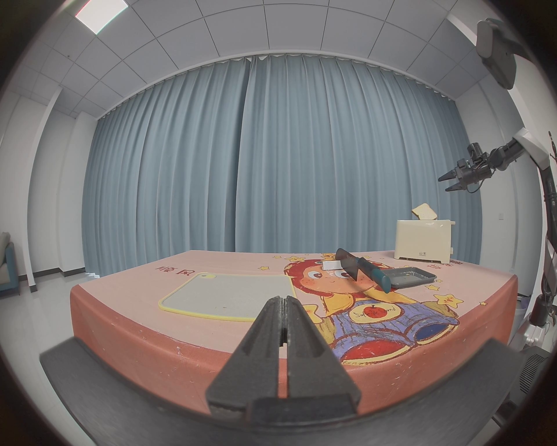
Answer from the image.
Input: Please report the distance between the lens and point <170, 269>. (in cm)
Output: 39.8 cm
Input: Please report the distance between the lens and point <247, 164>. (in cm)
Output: 118.0 cm
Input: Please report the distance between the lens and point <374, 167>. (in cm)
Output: 114.7 cm
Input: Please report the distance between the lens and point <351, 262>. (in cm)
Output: 36.2 cm
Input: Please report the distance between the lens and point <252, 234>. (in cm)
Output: 120.1 cm
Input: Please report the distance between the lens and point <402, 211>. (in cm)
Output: 113.4 cm
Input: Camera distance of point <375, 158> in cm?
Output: 114.0 cm
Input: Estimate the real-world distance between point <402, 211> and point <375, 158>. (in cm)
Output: 53.4 cm
